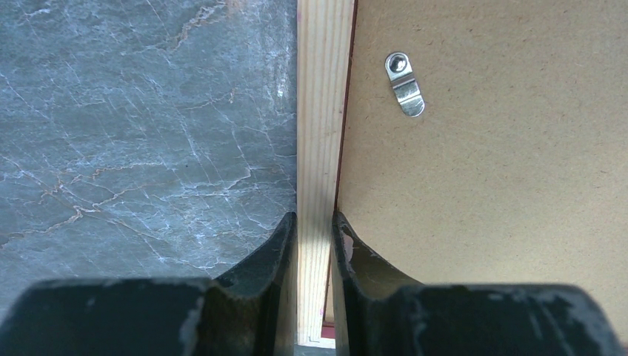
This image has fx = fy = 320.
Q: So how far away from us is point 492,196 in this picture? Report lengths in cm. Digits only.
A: 14.7
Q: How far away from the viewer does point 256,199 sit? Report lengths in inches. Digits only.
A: 6.3
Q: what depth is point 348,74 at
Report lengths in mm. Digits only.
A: 117
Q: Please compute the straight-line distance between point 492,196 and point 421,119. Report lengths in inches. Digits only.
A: 2.2
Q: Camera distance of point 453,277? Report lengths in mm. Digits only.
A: 187
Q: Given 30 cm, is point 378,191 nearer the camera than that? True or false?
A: True.
